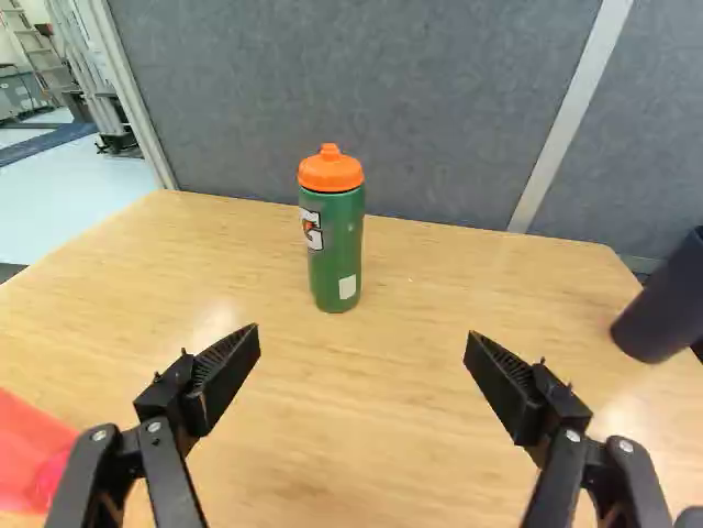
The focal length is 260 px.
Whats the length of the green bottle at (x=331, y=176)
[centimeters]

About 21.7 centimeters

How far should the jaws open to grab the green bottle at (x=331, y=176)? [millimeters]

About 67 millimeters

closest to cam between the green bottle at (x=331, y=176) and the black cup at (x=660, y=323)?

The green bottle

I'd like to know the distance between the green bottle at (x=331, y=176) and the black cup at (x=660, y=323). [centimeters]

About 42.8 centimeters

